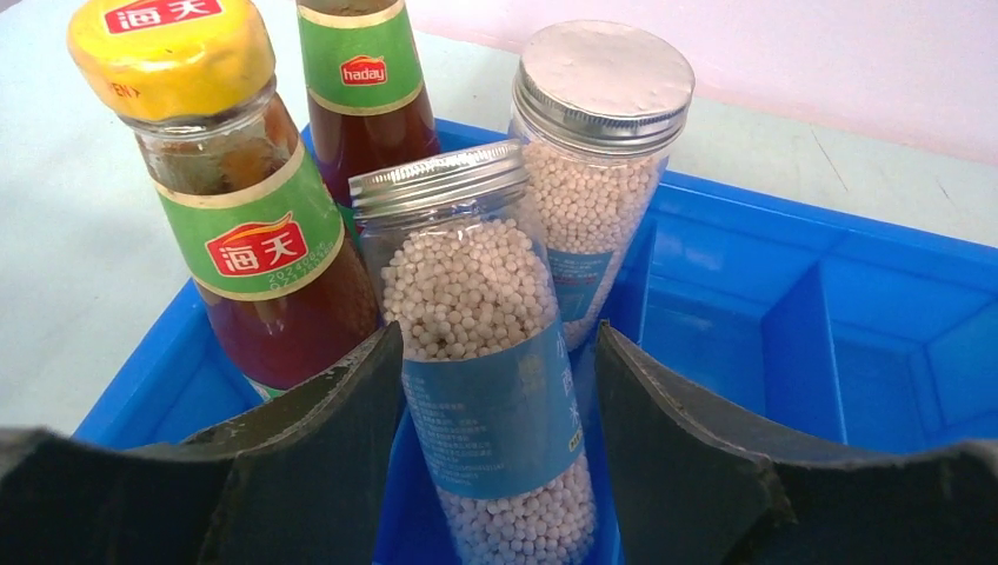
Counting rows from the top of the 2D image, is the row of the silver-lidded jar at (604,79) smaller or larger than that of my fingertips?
Smaller.
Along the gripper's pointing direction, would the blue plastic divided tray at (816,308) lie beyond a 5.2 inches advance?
Nope.
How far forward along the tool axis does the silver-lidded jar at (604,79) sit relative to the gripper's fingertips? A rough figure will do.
3 inches.
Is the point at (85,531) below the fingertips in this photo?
Yep.
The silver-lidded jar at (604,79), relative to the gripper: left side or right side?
Right.
